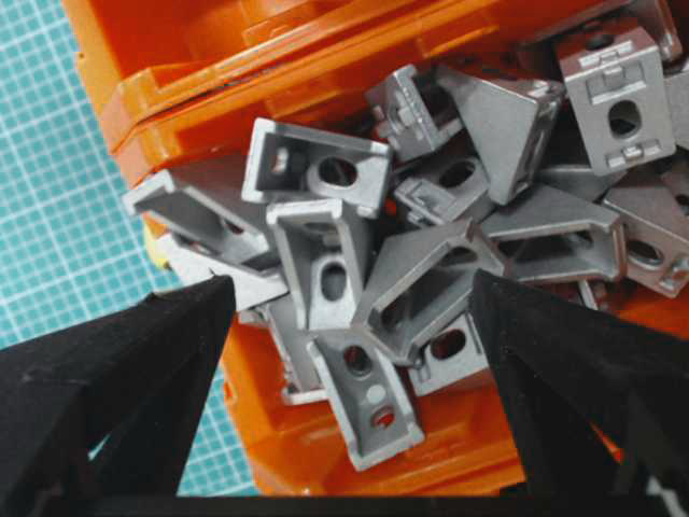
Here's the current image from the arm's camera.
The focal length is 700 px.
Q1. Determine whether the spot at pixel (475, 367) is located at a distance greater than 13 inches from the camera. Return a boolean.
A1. false

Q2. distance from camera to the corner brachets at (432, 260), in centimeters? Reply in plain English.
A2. The estimated depth of the corner brachets at (432, 260) from the camera is 17.2 centimeters.

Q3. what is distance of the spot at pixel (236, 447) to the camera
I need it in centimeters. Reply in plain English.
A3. From the viewpoint of this photo, the spot at pixel (236, 447) is 47.2 centimeters away.

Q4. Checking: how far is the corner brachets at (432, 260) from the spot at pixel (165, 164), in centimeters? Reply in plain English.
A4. Measured point to point, the corner brachets at (432, 260) and the spot at pixel (165, 164) are 7.0 centimeters apart.

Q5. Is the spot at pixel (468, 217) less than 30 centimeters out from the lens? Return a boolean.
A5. true

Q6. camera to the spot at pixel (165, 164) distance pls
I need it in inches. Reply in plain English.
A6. Along the camera's viewing axis, the spot at pixel (165, 164) is 6.8 inches out.

